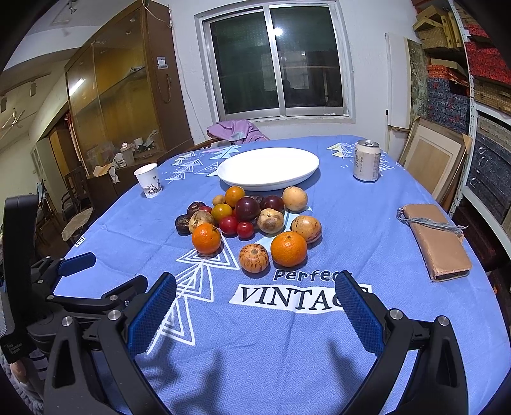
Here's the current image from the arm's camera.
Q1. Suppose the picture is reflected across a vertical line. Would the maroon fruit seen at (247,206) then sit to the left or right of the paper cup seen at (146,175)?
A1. left

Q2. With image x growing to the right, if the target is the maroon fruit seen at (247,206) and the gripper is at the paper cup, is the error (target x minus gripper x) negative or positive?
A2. positive

